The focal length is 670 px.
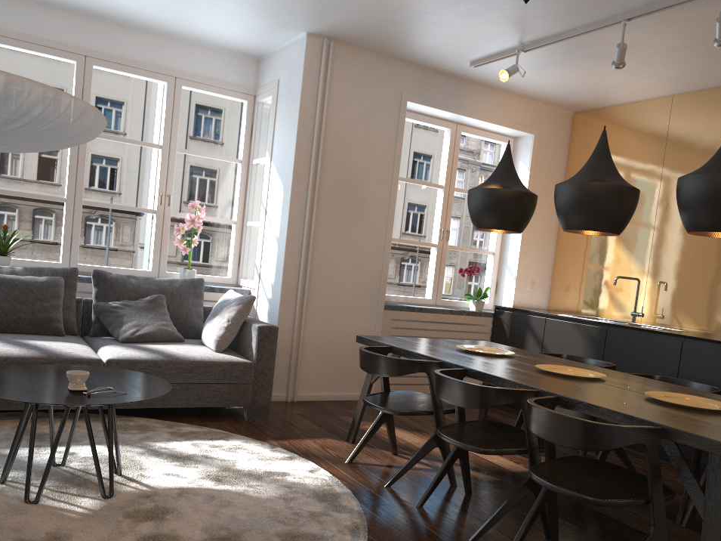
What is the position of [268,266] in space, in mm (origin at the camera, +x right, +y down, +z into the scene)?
(-738, -31, 5363)

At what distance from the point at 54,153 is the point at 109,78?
24.7 ft

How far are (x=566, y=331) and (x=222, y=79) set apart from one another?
11.7 feet

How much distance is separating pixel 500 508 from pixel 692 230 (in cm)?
143

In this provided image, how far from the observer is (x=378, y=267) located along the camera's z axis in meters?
5.54

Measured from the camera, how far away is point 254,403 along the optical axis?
444 centimetres

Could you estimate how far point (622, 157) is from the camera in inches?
235

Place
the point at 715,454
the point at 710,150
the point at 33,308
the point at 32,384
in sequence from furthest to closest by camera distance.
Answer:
the point at 710,150 → the point at 33,308 → the point at 32,384 → the point at 715,454

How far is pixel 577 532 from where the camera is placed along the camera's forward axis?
9.96ft

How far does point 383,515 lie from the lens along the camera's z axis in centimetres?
298

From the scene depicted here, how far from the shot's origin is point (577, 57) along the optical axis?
4984 mm

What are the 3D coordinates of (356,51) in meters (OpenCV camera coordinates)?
(-0.03, -1.69, 5.31)

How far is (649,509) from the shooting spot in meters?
2.36

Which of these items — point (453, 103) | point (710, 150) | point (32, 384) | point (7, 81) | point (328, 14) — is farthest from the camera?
point (453, 103)

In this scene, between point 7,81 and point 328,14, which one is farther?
point 328,14

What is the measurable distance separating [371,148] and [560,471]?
3405mm

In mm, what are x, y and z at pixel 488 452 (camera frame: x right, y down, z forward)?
(554, 783, 2838)

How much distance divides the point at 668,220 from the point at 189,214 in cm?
390

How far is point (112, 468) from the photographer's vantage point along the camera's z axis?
112 inches

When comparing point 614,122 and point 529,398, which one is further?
point 614,122

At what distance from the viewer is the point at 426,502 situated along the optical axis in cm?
322

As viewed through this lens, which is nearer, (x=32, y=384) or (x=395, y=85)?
(x=32, y=384)

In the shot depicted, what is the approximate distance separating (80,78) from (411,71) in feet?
8.48
